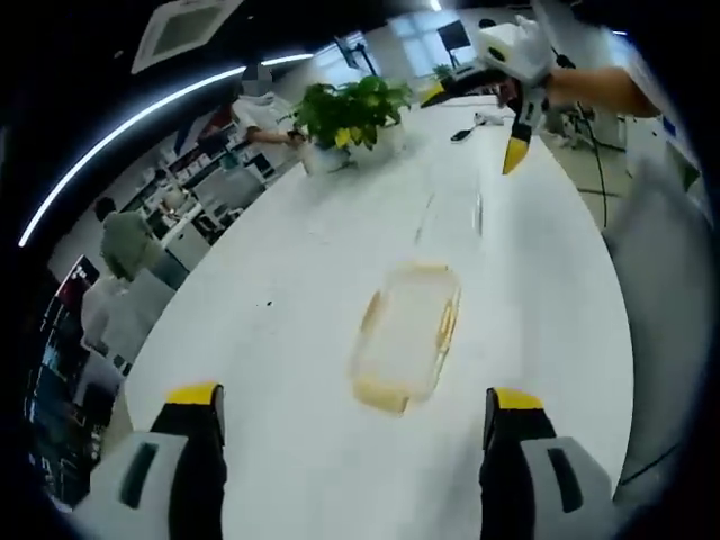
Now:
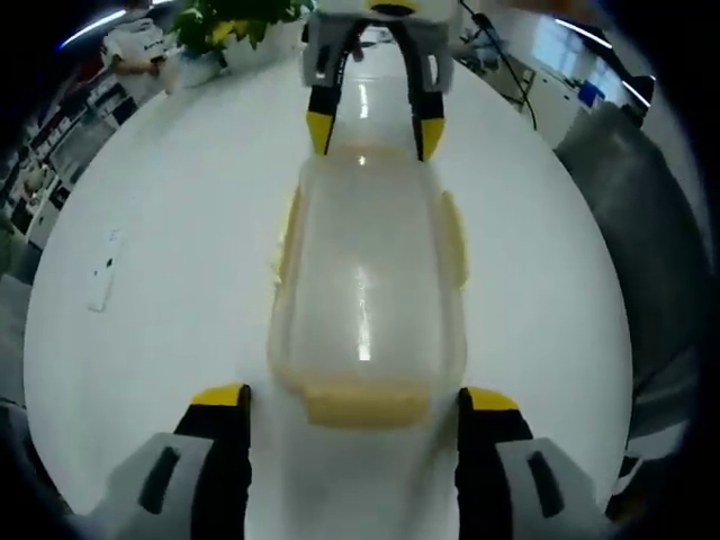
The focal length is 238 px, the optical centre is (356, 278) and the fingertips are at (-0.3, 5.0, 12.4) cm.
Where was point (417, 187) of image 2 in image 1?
[443, 296]
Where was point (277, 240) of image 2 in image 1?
[365, 314]
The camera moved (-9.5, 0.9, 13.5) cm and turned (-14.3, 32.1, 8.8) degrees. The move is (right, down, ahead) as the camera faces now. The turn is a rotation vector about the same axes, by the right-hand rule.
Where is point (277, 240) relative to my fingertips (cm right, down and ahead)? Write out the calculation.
In image 1: (365, 314)
Lens distortion: too large to triangulate
Estimated depth ≈ 15.8 cm
Right of the camera ≈ -5.5 cm
Down from the camera ≈ -2.7 cm
Offset = (right, down, depth) − fingertips = (-5.5, -2.7, 15.8) − (-0.3, 5.0, 12.4) = (-5.2, -7.7, 3.4) cm
If I closed now, would that point be between the fingertips? no
